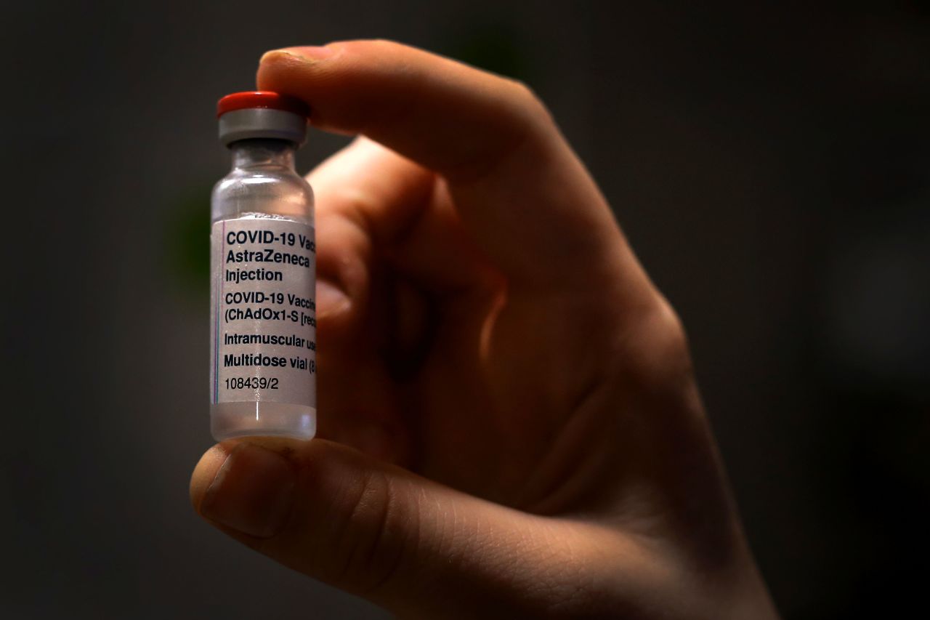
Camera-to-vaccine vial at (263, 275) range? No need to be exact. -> 178 mm
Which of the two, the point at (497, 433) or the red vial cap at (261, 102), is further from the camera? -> the point at (497, 433)
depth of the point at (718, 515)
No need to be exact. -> 218 mm
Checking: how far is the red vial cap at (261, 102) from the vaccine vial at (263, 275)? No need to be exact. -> 28 mm
